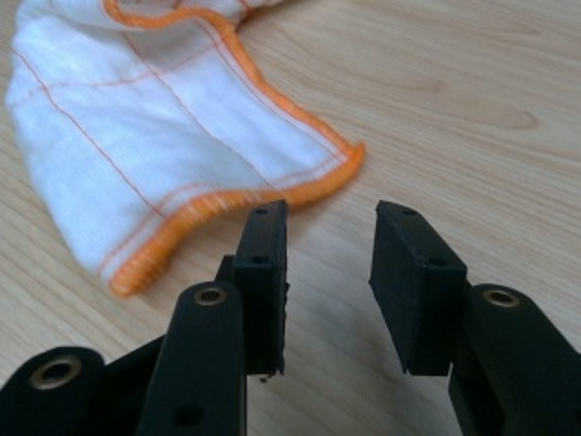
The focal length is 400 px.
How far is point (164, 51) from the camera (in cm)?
18.2
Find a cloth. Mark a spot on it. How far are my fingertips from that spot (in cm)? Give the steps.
Where the fingertips would meet: at (322, 240), depth ≈ 11.2 cm
Cloth: at (166, 140), depth ≈ 13.5 cm
Forward = object depth - fingertip depth = 13.5 - 11.2 = 2.3 cm
Right of the fingertips ≈ -5.2 cm
Down from the fingertips ≈ -3.3 cm
Distance = sqrt(forward^2 + right^2 + down^2) = sqrt(2.3^2 + (-5.2)^2 + (-3.3)^2) = 6.6 cm
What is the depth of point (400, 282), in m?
0.084
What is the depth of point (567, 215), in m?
0.142
